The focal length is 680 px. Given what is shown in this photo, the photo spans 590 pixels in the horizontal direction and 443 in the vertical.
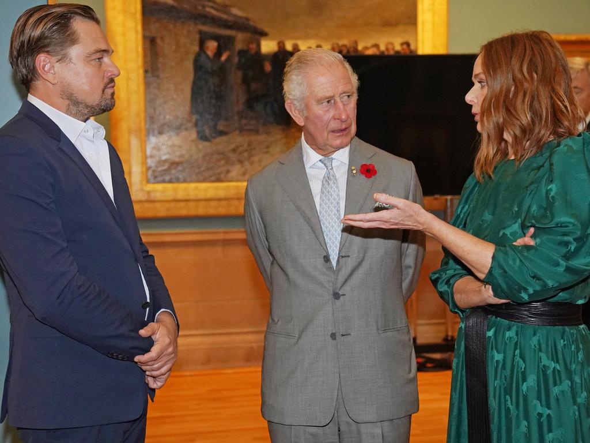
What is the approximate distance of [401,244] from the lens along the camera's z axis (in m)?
2.71

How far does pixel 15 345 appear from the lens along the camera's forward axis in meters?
2.07

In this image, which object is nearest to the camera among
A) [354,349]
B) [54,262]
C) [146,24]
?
[54,262]

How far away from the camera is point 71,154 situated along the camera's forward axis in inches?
82.3

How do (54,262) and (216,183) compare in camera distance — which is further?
(216,183)

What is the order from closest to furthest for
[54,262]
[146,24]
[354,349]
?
[54,262] < [354,349] < [146,24]

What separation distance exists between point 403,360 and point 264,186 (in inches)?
34.5

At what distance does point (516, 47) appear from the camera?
7.12 feet

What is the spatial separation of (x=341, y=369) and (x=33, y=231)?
1197 millimetres

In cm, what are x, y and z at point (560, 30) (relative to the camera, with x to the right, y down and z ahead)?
(248, -177, 634)

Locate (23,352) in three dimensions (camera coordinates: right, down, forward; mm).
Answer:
(-805, 389, 2018)

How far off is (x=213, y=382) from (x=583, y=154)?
438 centimetres

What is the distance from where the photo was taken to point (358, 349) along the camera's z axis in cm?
252

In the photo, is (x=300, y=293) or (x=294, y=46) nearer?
(x=300, y=293)

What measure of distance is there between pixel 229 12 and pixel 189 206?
1.75 m

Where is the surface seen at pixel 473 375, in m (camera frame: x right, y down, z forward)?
(0.58, 0.50, 2.22)

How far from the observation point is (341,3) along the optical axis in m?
6.16

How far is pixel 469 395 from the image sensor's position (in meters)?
2.23

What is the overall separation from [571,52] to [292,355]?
5045 millimetres

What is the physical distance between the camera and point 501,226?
2182mm

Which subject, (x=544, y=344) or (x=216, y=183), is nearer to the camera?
(x=544, y=344)

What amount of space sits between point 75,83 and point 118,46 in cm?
387

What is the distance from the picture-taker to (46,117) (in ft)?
6.95
